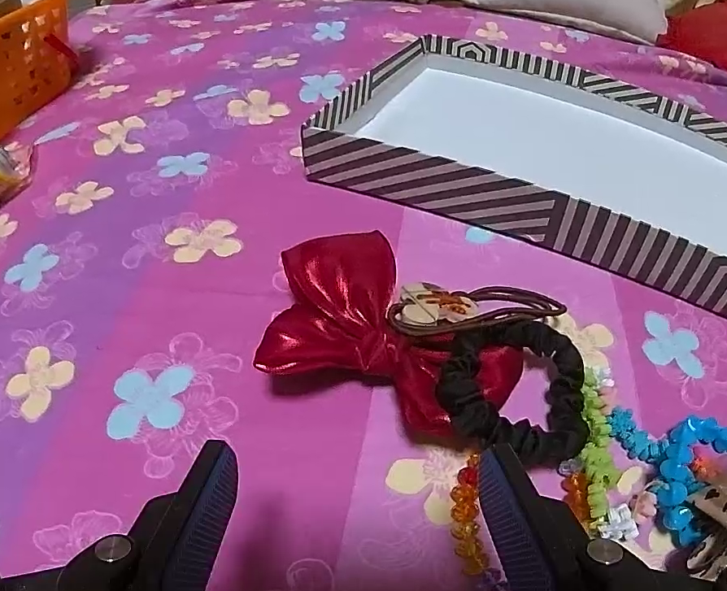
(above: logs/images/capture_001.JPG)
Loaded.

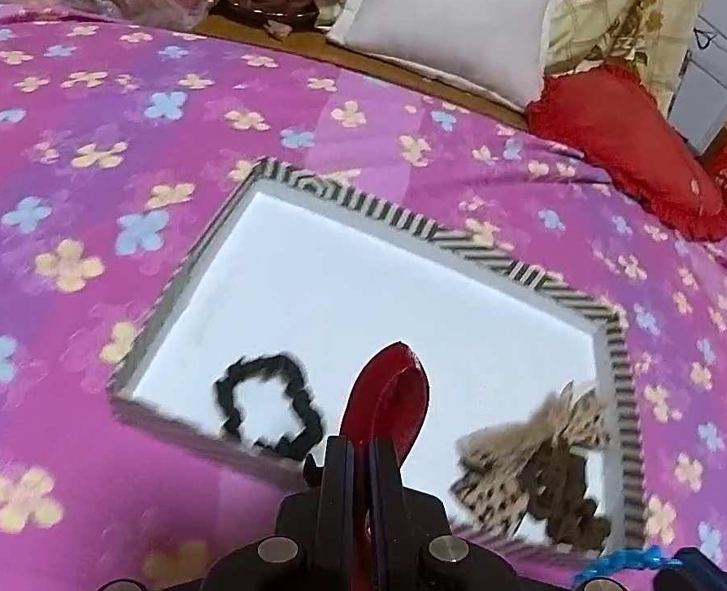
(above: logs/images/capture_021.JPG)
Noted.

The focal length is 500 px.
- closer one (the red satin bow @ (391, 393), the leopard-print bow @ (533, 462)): red satin bow
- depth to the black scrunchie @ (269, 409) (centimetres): 28
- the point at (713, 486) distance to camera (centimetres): 36
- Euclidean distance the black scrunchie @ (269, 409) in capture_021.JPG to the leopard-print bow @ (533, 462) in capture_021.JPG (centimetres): 16
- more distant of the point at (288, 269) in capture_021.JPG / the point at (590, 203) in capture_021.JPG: point at (590, 203) in capture_021.JPG
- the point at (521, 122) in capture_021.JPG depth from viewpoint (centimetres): 83
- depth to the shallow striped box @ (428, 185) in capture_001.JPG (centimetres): 27
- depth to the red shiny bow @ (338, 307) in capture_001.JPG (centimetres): 20
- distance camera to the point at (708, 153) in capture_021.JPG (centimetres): 119
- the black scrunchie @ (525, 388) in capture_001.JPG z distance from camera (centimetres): 20
